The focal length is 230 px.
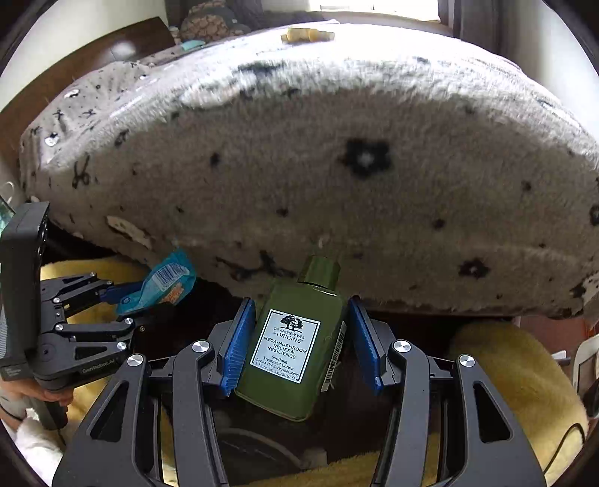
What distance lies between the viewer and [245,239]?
192 mm

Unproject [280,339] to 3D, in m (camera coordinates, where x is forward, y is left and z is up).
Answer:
(0.097, 0.008, -0.042)

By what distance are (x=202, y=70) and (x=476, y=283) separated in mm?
393

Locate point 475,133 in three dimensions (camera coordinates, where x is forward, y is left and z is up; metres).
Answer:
(0.091, -0.101, 0.064)

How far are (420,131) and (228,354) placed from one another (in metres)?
0.14

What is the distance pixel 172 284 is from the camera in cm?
17.3

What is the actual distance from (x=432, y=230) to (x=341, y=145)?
79 mm

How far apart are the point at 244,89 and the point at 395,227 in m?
0.14

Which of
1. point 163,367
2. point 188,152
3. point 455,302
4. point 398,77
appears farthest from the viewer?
point 455,302

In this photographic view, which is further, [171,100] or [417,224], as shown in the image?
[171,100]

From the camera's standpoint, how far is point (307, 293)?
10.7 cm

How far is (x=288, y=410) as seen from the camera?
0.266ft

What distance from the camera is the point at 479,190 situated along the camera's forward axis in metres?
0.10

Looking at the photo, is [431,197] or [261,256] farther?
[261,256]

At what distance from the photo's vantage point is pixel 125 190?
0.606ft

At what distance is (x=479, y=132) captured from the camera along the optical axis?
9.0 centimetres

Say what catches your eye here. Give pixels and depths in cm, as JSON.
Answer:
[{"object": "dark green lotion bottle", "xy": [295, 348], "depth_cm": 9.4}, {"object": "wrapper", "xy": [164, 281], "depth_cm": 17.1}]

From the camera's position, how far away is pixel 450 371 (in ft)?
0.21
